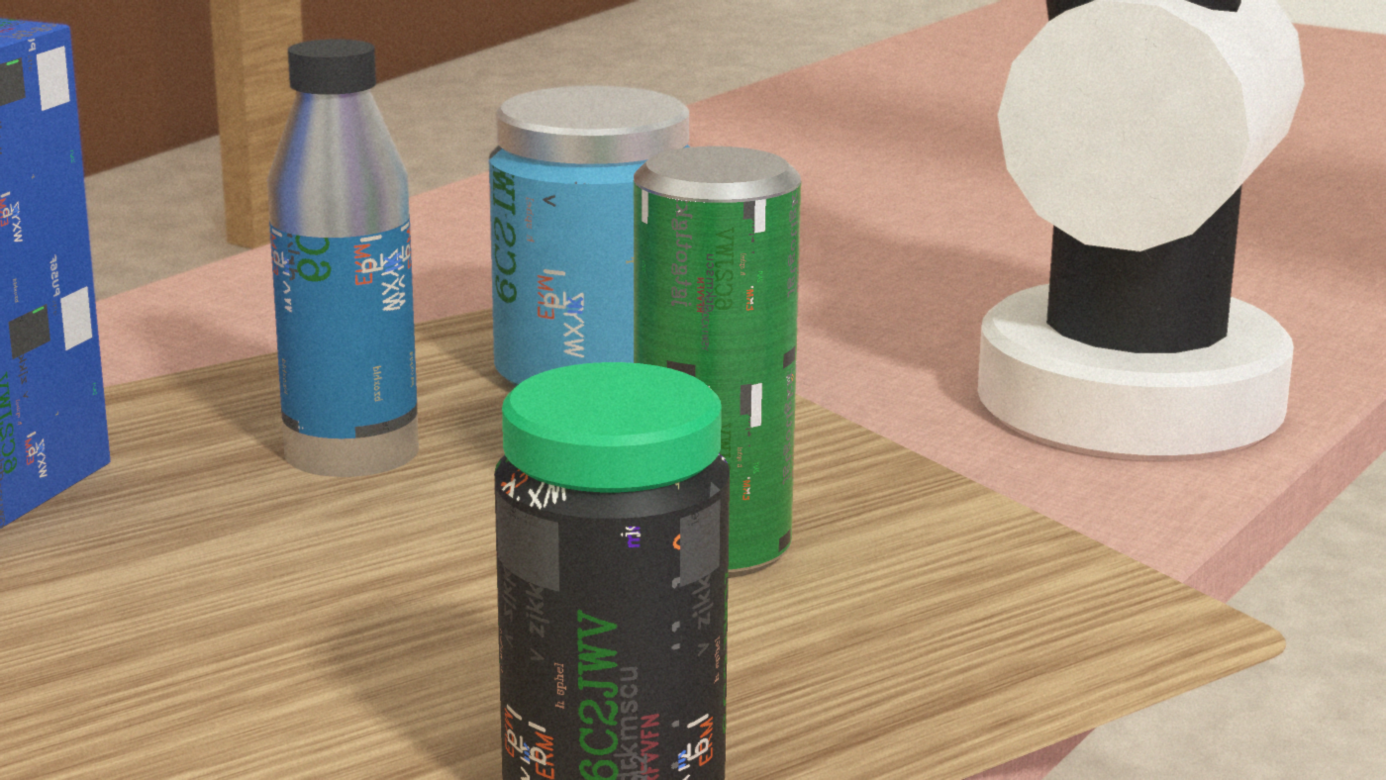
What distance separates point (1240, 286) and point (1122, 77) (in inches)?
10.42

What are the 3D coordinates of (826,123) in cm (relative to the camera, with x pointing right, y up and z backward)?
(7.9, 15.8, -129.9)

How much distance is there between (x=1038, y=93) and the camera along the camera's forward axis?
794mm

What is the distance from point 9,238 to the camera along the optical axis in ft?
2.408

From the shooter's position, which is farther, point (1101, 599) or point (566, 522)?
point (1101, 599)

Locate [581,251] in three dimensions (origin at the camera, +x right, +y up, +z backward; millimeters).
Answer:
(-42, 53, -838)

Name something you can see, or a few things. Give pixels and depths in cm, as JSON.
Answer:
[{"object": "can", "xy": [728, 317], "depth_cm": 68.4}]

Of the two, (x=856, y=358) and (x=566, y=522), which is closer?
(x=566, y=522)

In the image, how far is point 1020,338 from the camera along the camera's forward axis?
2.758 ft

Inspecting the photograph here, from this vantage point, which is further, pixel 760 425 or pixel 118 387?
pixel 118 387

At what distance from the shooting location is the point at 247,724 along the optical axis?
62.9cm

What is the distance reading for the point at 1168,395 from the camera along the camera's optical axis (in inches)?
31.69

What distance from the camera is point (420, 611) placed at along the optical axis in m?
0.696

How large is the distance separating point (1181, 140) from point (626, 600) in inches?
13.06

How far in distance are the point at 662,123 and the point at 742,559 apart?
0.201 m

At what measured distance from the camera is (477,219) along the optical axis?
1.107 metres

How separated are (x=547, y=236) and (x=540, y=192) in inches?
0.67

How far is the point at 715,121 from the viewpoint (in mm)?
1301
